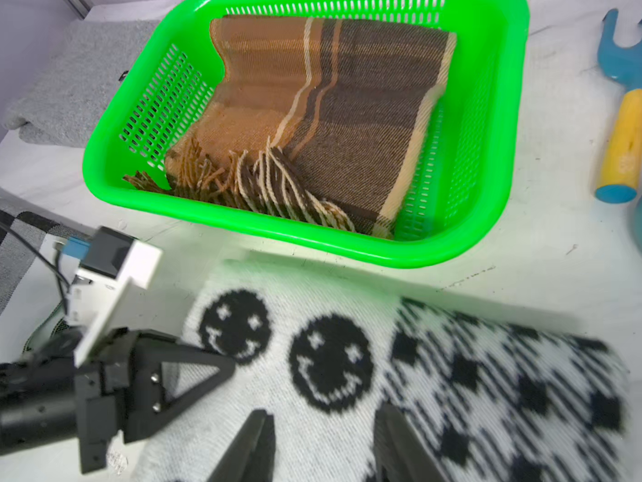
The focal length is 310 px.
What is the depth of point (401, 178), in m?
0.271
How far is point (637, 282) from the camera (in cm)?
24.0
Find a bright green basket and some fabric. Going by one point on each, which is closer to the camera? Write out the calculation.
Bright green basket: at (443, 185), depth ≈ 29.7 cm
Fabric: at (510, 397), depth ≈ 21.5 cm
Depths: 21.5 < 29.7
Closer to the camera: fabric
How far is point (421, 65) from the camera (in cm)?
29.6
